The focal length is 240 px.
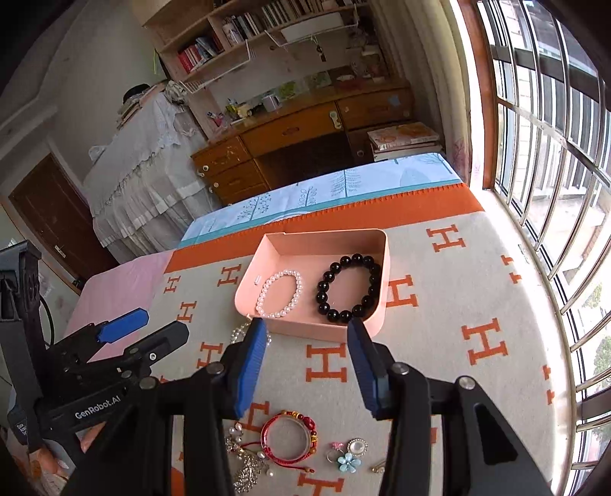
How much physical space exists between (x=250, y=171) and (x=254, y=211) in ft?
2.61

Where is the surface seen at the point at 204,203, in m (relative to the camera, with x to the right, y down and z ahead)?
(-0.647, -0.373, 1.350)

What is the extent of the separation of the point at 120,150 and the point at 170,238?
2.698 ft

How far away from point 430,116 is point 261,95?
43.27 inches

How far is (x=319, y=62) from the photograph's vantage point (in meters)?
1.05

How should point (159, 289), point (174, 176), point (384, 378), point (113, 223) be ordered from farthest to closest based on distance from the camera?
point (113, 223), point (174, 176), point (159, 289), point (384, 378)

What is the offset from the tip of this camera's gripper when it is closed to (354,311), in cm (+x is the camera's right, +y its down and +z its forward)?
(5.2, 1.7, 12.0)

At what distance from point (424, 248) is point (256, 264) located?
0.750 feet

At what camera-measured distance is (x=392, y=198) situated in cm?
36.1

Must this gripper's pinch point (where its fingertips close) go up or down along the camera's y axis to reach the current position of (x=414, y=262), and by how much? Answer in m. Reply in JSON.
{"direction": "up", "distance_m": 0.037}

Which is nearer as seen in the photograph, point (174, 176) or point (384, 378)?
point (384, 378)

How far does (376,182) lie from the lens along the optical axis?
40.9cm

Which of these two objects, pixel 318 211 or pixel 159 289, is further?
pixel 159 289

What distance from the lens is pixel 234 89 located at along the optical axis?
3.979ft

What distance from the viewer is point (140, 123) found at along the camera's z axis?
102.6 cm

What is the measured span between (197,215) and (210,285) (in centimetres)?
109.7

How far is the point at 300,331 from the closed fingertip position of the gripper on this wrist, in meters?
0.12

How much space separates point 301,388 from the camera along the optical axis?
0.23 metres

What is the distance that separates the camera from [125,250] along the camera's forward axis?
1717 mm

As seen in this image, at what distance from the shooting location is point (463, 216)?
0.28 meters

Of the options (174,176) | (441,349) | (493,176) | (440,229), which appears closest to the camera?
(441,349)

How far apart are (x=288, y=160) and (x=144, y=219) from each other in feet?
3.55

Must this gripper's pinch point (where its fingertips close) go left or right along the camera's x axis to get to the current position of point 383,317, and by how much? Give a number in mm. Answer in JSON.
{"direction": "right", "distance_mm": 83}

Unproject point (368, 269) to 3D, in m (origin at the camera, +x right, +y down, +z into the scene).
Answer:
(0.078, 0.009, 0.289)

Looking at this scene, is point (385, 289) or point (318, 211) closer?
point (385, 289)

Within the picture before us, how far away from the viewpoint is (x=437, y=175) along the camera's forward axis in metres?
0.36

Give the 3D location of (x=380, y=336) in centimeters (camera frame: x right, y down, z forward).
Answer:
(7.9, 7.9, 23.3)
